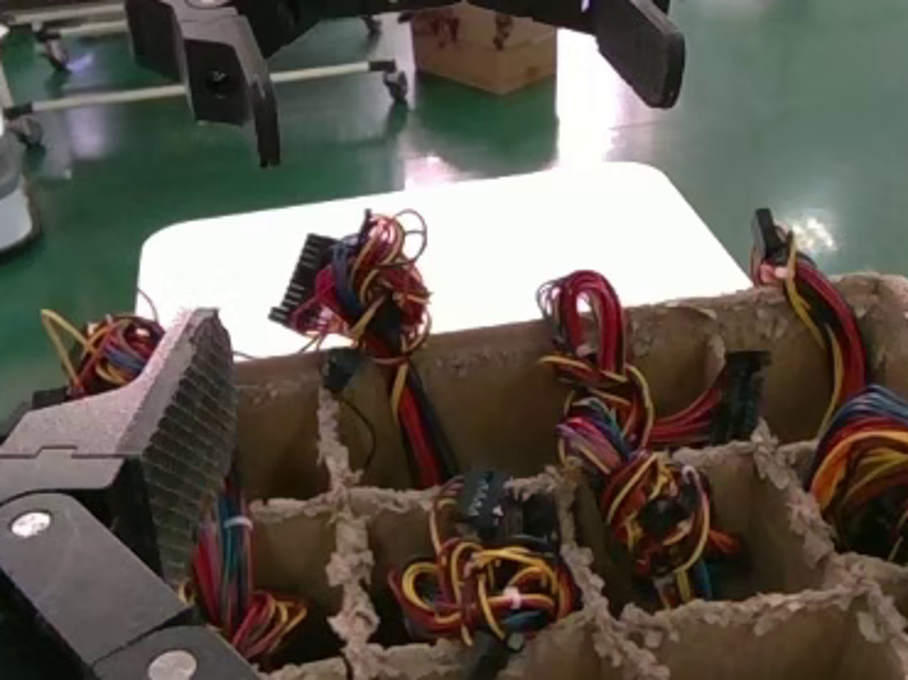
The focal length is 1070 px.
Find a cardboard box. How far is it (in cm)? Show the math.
Location: (489, 50)
Opposite edges: (414, 34), (555, 66)
Size in pixels = sqrt((555 - 414)^2 + (66 - 34)^2) = 145 px
Real size: about 41.8 cm
Depth = focal length * real size / size in pixels = 1070 * 41.8 / 145 = 308.5 cm
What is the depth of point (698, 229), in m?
1.10
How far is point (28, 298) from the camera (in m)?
2.31
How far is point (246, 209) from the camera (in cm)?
260.6
